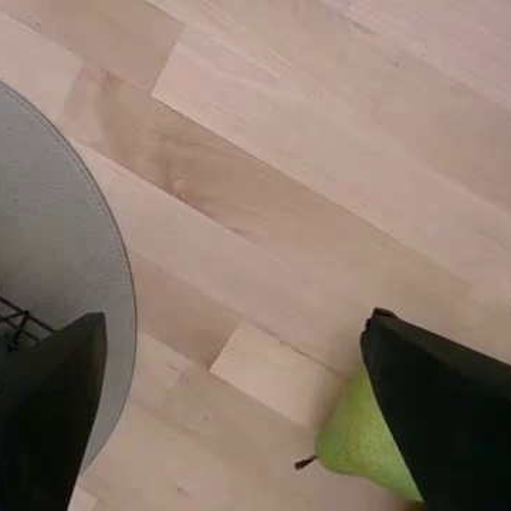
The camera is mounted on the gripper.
How much left-right adjustment before the fingers are lined up with the pear seen at (x=356, y=449)? Use a full sentence.
Measured sideways from the fingers, the position of the pear seen at (x=356, y=449) is 3 inches right.
how much up/down does the arm need to go, in the gripper's frame, to face the pear seen at (x=356, y=449) straight on
Use a full sentence.
In the eye-in-hand camera, the up/down gap between the gripper's aim and the pear seen at (x=356, y=449) is 5 inches down.
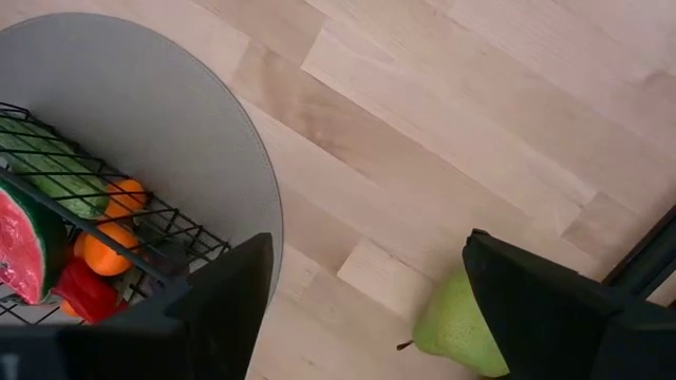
How much left-right adjustment before the fingers are lined up with the red watermelon slice seen at (x=34, y=258)? Use a full sentence.
Measured sideways from the fingers, the position of the red watermelon slice seen at (x=34, y=258) is 10 inches left.
how much up/down does the arm need to go, in the gripper's frame, to face the red watermelon slice seen at (x=34, y=258) straight on
Use a full sentence.
In the eye-in-hand camera, the up/down gap between the gripper's aim and the red watermelon slice seen at (x=34, y=258) is 3 inches down.
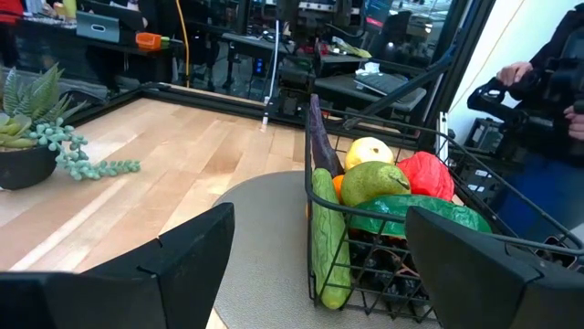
How much left-right adjustment before the fingers are lined up with the basket seen at (x=388, y=292)? Use a full sentence.
Measured sideways from the fingers, the position of the basket seen at (x=388, y=292) is 3 inches right.
how much up/down does the arm need to go, in the gripper's frame, to face the basket seen at (x=388, y=292) straight on
Use a full sentence.
In the eye-in-hand camera, the up/down gap between the gripper's aim and the basket seen at (x=388, y=292) is 7 inches down.
